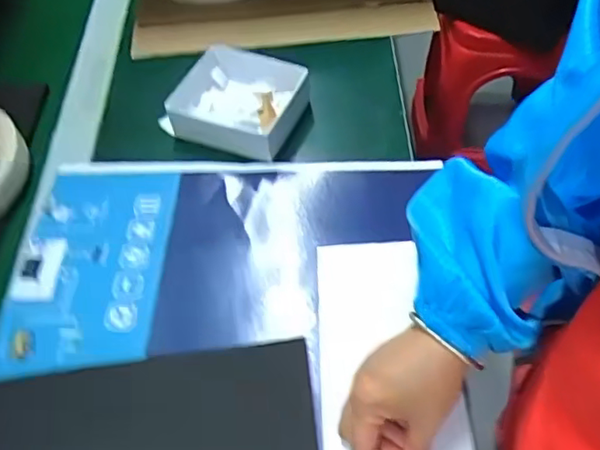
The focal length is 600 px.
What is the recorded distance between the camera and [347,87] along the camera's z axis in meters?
0.672

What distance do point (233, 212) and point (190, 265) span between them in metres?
0.058

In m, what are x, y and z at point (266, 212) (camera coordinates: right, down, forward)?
(-0.028, -0.010, 0.514)

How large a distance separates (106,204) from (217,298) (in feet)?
0.465

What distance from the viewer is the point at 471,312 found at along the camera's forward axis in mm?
334

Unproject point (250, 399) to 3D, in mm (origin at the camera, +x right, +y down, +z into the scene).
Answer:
(-34, 120, 416)

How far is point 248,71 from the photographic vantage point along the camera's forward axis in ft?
1.964

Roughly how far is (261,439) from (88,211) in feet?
0.831

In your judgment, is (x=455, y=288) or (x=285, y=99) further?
(x=285, y=99)

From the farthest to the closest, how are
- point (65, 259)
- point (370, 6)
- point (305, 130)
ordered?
point (370, 6)
point (305, 130)
point (65, 259)

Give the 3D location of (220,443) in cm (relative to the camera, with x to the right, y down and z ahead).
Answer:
(-5.2, 14.5, 40.0)

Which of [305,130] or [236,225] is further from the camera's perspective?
[305,130]

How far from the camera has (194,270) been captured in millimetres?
495

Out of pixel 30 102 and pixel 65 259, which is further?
pixel 30 102

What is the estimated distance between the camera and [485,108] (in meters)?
1.489

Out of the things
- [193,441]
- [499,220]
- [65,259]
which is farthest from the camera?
[65,259]

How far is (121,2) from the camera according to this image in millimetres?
629

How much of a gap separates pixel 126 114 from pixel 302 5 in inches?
8.87

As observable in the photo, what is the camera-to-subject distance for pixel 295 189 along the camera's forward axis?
0.532m

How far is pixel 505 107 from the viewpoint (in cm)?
153.9

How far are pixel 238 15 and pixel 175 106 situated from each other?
7.19 inches

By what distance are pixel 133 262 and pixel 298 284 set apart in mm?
136

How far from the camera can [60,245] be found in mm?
508
